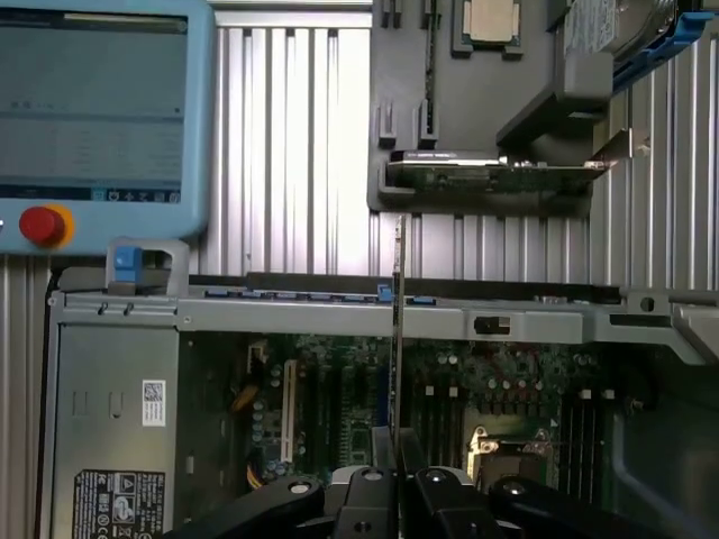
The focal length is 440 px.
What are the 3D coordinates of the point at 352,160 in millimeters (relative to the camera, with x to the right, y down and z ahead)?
(-6, -107, 413)

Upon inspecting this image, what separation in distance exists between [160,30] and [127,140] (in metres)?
0.100

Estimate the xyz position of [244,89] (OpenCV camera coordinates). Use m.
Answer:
(-0.107, -0.174, 0.412)

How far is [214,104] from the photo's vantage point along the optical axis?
41.0 centimetres

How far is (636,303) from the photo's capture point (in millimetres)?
257

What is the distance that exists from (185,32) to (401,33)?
0.628ft

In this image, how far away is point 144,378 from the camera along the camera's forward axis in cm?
24.4

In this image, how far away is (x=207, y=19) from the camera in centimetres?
38.0

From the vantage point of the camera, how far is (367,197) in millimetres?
409

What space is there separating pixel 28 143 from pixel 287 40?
0.804 feet

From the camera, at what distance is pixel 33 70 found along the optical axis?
14.95 inches

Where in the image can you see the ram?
(399,336)

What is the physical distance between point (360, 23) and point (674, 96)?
1.007 feet

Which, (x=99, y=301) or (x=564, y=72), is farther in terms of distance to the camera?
(x=564, y=72)

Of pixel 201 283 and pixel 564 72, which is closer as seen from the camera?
pixel 564 72

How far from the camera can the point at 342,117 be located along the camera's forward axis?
413 mm

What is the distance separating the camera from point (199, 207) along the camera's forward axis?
0.377 metres

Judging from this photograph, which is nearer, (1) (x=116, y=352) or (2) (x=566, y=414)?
(1) (x=116, y=352)

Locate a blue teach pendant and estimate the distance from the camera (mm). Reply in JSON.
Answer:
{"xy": [90, 113], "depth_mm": 379}
